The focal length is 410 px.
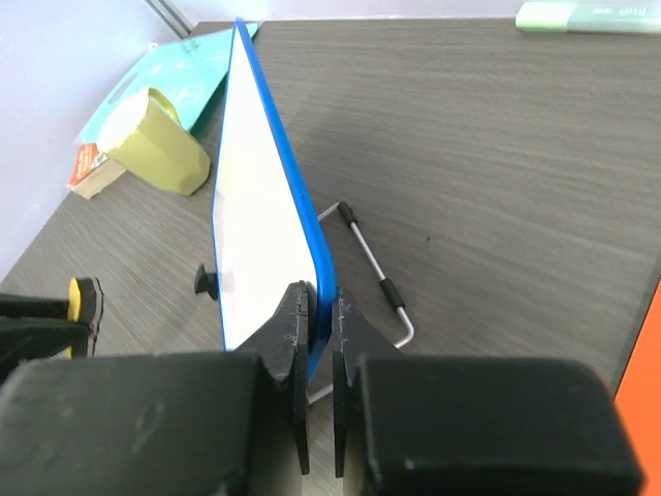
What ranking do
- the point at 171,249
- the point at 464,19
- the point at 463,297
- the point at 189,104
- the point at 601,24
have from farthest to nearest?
the point at 189,104
the point at 171,249
the point at 464,19
the point at 601,24
the point at 463,297

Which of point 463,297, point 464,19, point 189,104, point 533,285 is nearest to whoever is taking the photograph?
point 533,285

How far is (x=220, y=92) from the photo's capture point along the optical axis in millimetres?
599

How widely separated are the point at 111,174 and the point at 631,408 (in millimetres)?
699

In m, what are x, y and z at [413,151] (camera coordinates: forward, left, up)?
(0.374, -0.075, 0.089)

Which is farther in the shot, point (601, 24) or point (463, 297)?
point (601, 24)

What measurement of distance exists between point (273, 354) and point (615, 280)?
0.823 ft

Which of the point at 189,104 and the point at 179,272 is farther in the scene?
the point at 189,104

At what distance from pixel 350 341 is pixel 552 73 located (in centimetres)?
34.5

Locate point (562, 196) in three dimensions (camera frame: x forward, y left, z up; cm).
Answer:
(29.0, -16.6, 3.7)

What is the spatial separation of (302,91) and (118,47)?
475mm

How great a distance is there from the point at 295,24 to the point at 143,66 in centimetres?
33.8

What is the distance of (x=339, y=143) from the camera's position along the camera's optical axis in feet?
1.406

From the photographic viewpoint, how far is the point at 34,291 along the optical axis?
615mm

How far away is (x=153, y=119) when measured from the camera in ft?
1.434

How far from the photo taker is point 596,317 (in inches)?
9.74

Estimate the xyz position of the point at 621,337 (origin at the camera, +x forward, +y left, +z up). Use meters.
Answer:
(0.237, -0.171, -0.053)

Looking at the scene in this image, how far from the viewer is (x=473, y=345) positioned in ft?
0.905

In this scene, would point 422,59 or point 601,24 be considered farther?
point 422,59

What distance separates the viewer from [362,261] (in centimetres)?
34.9

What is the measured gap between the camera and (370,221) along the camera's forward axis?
0.364 m

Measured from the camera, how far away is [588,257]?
26.5 centimetres

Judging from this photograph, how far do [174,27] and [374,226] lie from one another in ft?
2.240
